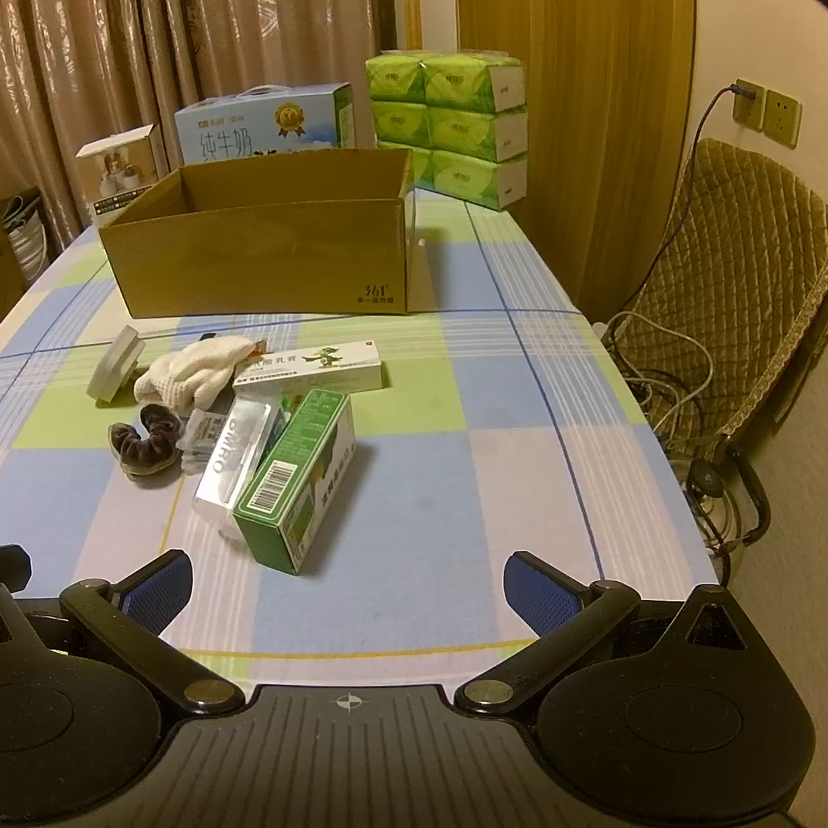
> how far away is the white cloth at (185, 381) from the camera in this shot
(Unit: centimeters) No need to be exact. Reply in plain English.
37 centimetres from the camera.
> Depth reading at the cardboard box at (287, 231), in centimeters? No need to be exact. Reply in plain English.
Estimated at 43 centimetres.
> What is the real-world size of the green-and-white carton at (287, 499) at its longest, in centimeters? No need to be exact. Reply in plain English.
Maybe 13 centimetres.
